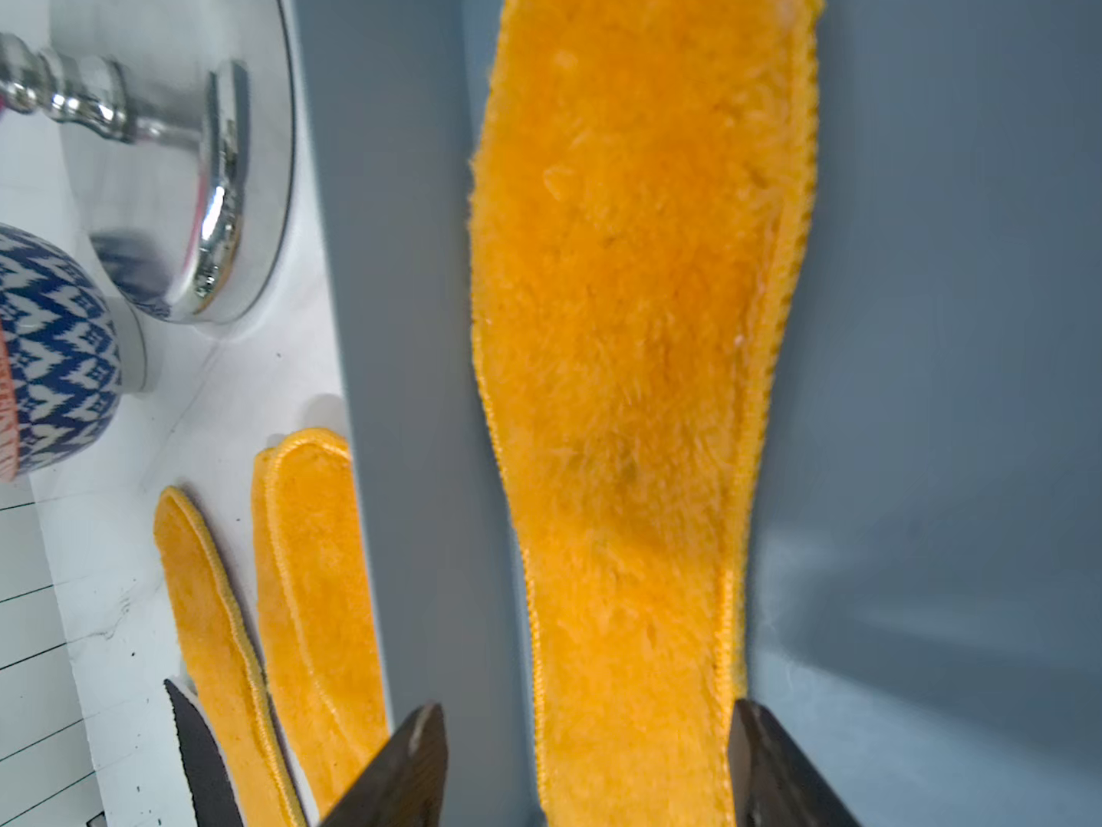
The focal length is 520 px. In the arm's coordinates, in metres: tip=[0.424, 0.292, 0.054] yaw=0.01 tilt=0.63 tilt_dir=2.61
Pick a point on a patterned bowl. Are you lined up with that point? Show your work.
Patterned bowl: at (23, 311)
Going straight down, the gripper lands at: (649, 668)
Gap right in the image ≈ -0.270 m
Gap up in the image ≈ 0.079 m
Image right, in the arm's axes = (cos(yaw), sin(yaw)) = (cos(0.01), sin(0.01)) = (1.000, 0.010)
Image up, in the arm's axes = (-sin(yaw), cos(yaw)) = (-0.010, 1.000)
Move = gap right · image right + gap up · image up = -0.270 · (1.000, 0.010) + 0.079 · (-0.010, 1.000) = (-0.271, 0.076) m
Target = tip + move = (0.424, 0.292) + (-0.271, 0.076) = (0.153, 0.368) m
Distance to move = √((-0.271)² + 0.076²) = 0.281 m
Lined up (within 0.02 m)? 0.281 ≥ 0.02, so no
